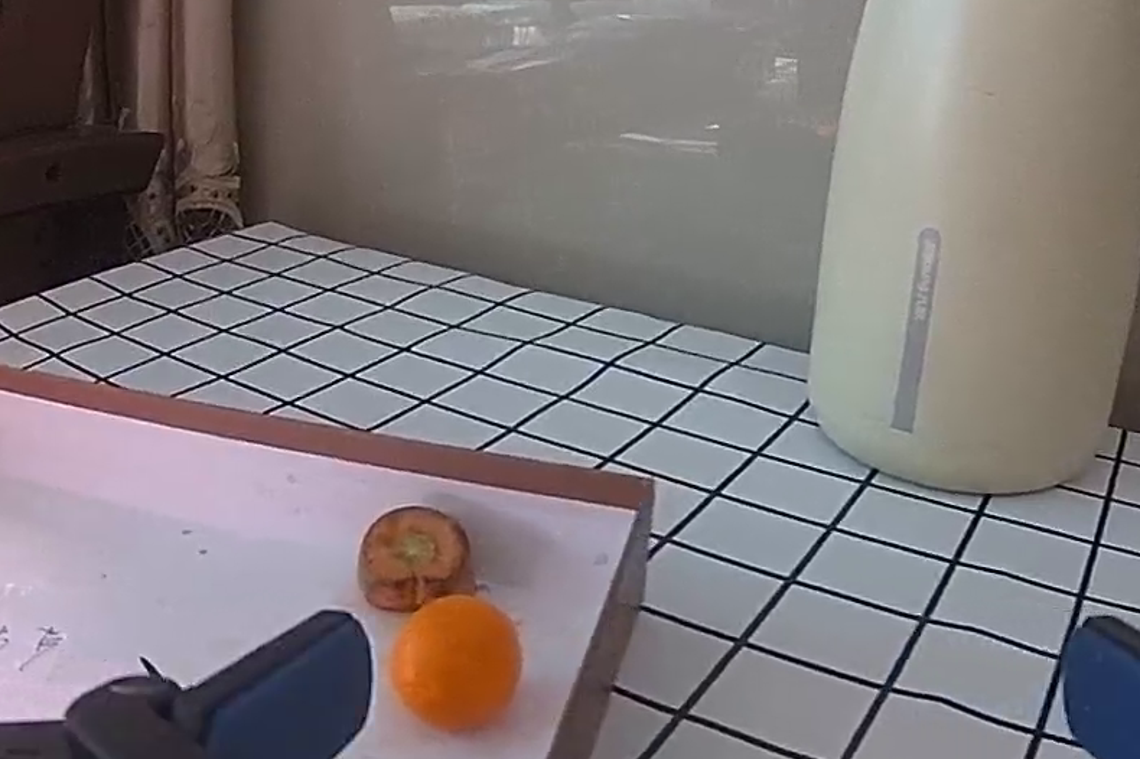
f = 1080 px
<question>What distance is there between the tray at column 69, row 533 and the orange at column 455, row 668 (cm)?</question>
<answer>I get 17.2 cm.</answer>
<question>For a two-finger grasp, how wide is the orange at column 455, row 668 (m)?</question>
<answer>I'd estimate 0.034 m.</answer>
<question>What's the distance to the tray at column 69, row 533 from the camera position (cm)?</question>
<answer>That's 32.3 cm.</answer>
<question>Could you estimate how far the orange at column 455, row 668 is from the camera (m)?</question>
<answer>Roughly 0.260 m from the viewpoint.</answer>
